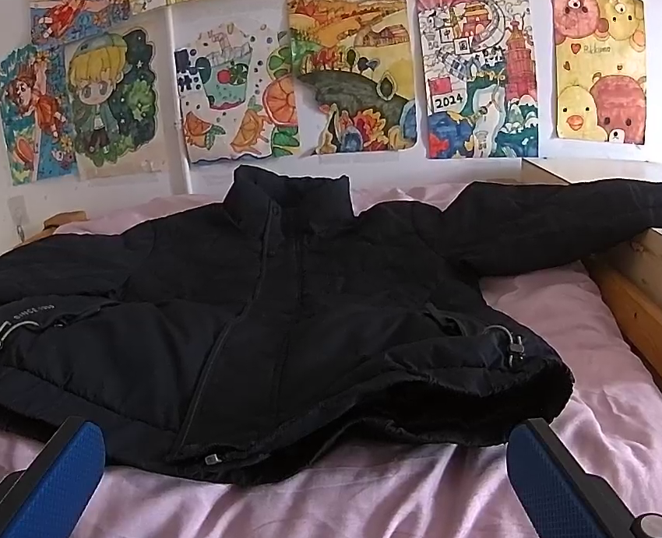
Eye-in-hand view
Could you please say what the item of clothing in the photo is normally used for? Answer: It is normally worn over other clothes to keep a person warm.
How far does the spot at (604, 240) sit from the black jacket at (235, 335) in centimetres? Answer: 47.8
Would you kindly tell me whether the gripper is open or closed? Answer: The gripper is open, with its two fingers spread wide apart.
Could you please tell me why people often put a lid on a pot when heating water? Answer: A lid keeps the heat in, so the water boils sooner.
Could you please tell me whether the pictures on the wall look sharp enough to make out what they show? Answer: Yes, mostly clear.
